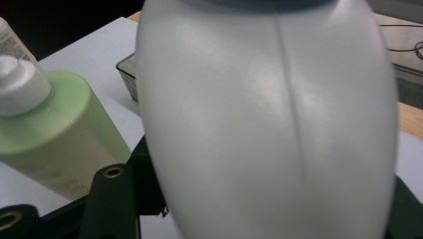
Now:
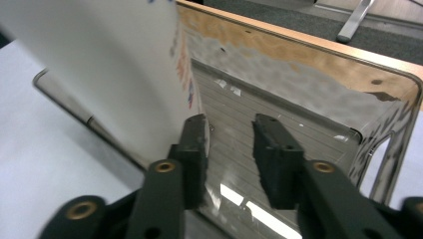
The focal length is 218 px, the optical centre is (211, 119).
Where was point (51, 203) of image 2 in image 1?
hidden
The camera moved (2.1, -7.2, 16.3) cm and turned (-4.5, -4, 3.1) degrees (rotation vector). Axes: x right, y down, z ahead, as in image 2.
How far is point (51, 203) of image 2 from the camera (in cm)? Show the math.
Match in image 1: hidden, so can't triangulate
Depth ≈ 20.3 cm
